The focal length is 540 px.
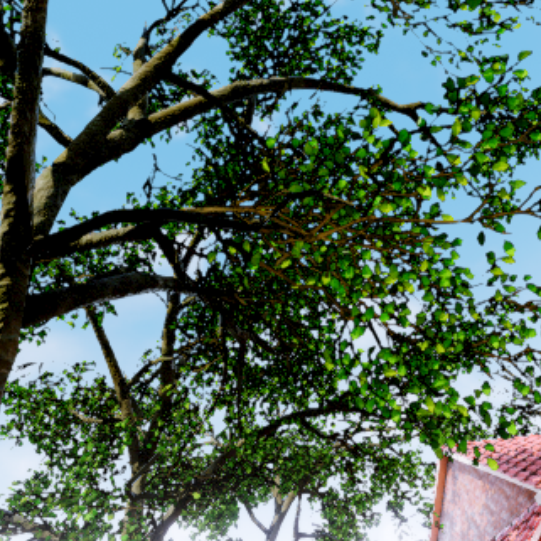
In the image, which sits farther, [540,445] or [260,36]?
[540,445]

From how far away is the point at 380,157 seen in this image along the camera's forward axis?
16.2 ft

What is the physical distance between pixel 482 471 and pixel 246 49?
13.7 m

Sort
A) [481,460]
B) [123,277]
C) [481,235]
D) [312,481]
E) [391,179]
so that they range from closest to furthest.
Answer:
[481,235]
[391,179]
[123,277]
[481,460]
[312,481]

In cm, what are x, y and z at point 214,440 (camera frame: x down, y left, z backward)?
(837, 245, -2921)

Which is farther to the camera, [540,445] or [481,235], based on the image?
[540,445]

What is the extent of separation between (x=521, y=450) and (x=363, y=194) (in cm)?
1453

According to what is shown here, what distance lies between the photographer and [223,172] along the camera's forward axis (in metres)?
12.5

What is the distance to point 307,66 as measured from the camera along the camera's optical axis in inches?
448

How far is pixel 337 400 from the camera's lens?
13.6m

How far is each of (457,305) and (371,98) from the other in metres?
6.99

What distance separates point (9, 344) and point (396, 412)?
142 inches

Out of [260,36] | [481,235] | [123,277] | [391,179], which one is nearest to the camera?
[481,235]

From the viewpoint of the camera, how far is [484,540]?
641 inches

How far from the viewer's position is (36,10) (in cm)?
458

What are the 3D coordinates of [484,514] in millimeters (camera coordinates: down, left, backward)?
(7206, -6521, -16204)

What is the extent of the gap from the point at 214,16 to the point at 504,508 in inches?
573

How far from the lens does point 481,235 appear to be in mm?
4712

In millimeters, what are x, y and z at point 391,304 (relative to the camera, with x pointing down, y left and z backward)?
(329, -1313, -5598)

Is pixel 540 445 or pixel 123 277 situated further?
pixel 540 445

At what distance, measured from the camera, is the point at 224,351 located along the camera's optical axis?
10.5 meters

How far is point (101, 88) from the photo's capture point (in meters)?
9.41

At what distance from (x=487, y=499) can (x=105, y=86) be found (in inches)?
591
